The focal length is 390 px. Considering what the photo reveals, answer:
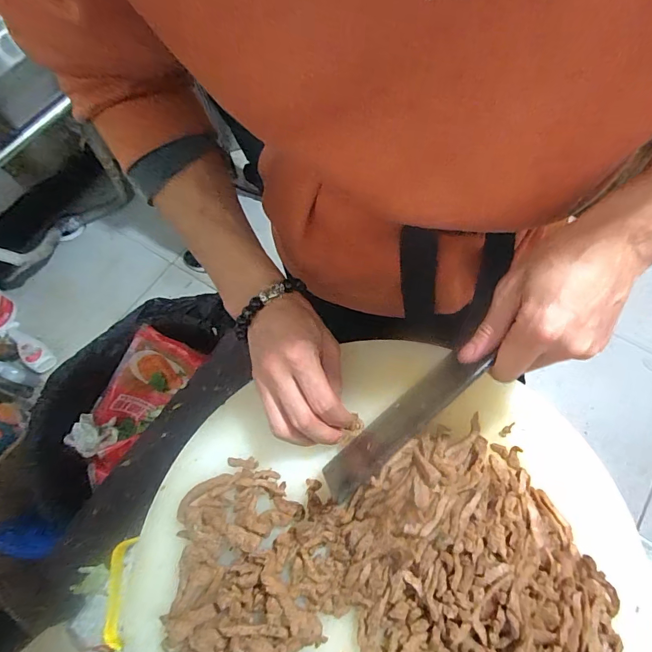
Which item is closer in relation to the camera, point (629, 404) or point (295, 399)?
point (295, 399)

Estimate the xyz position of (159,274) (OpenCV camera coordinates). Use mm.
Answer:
(-629, -189, 1613)

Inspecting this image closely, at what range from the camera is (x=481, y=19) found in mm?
174

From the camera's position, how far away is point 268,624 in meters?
0.287

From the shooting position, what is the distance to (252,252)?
1.176 feet

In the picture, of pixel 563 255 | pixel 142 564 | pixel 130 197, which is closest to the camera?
pixel 563 255

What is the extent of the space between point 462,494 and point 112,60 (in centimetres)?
40.8

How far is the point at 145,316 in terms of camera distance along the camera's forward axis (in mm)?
827

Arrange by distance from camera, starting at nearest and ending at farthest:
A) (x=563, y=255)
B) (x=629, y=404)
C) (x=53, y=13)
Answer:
(x=563, y=255) < (x=53, y=13) < (x=629, y=404)

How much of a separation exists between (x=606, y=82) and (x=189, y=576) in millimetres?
430

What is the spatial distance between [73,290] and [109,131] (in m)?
1.522

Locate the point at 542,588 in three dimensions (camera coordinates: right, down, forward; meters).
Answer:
(0.160, 0.194, 0.261)

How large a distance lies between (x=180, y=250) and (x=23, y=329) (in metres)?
0.604

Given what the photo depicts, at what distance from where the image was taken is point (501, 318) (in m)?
0.267

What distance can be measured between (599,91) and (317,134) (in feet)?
0.502

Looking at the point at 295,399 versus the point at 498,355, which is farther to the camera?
the point at 295,399

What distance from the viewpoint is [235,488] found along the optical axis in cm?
34.6

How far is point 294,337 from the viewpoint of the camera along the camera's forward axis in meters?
0.315

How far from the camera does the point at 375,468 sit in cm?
32.6

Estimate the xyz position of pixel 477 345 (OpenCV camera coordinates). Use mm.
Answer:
(111, 15, 275)

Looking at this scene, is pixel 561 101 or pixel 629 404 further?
pixel 629 404

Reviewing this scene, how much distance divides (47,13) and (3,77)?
41.33 inches

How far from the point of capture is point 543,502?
0.301 m
